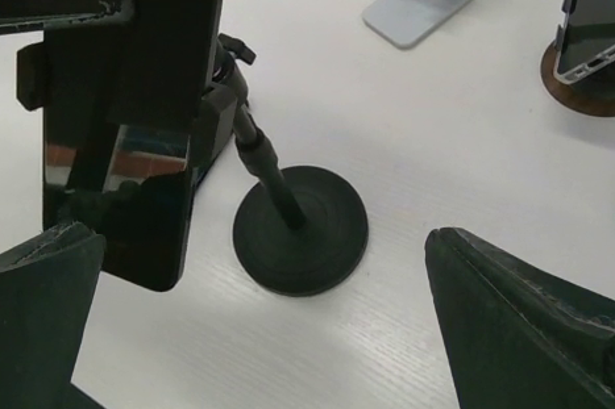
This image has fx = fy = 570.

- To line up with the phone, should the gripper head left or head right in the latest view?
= right
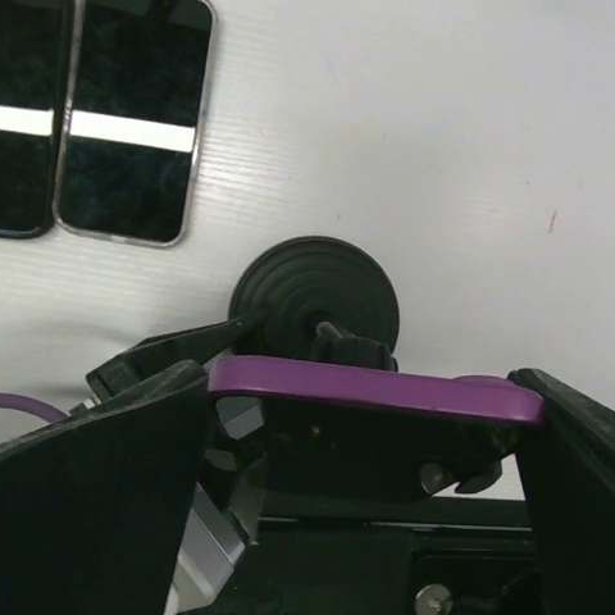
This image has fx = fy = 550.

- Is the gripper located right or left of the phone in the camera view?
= right
